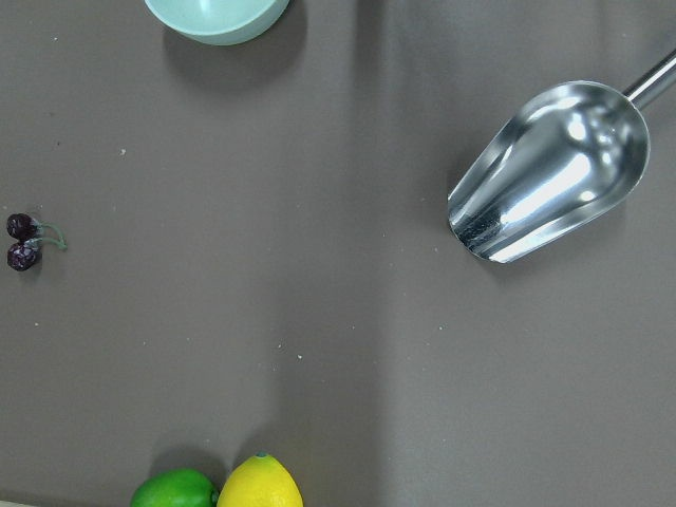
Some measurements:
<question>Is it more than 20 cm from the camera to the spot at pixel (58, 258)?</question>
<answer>Yes</answer>
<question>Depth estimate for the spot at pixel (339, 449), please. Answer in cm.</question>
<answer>The depth is 39.6 cm.</answer>
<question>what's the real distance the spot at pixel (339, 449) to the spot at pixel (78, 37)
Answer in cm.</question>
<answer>~44.6 cm</answer>
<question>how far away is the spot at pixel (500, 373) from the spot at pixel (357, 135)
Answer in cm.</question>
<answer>My estimate is 22.4 cm.</answer>
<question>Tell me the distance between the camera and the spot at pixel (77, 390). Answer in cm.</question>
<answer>Its depth is about 43.6 cm.</answer>
